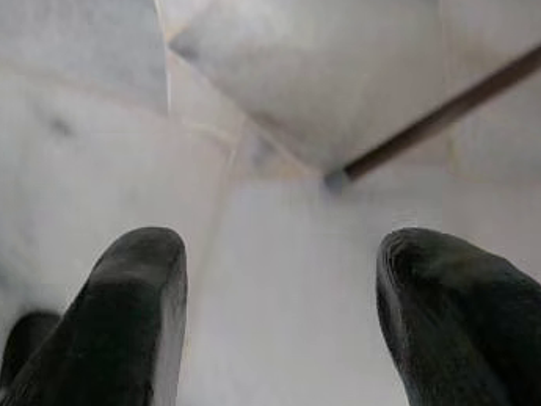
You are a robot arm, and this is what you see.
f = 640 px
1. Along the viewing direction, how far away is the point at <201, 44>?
70.8 centimeters or so.
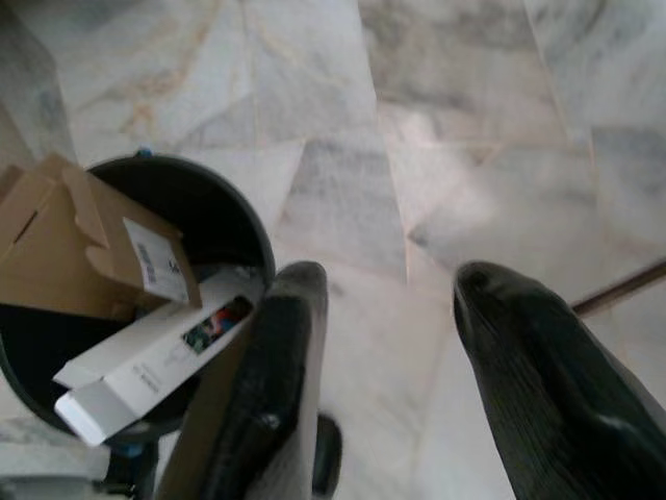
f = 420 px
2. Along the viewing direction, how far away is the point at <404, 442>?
65.5 centimeters or so.
